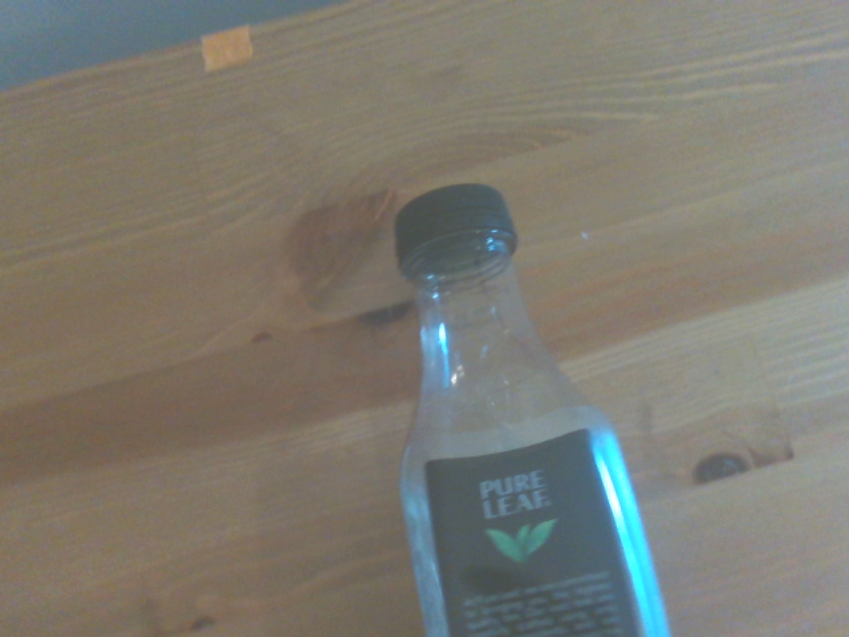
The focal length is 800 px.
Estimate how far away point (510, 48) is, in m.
0.34
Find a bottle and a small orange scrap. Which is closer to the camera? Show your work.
Bottle: pixel (520, 511), depth ≈ 20.5 cm
Small orange scrap: pixel (227, 49), depth ≈ 34.0 cm
Compare the depths: 20.5 < 34.0
Closer to the camera: bottle
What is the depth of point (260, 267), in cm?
31.4
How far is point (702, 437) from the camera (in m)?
0.29
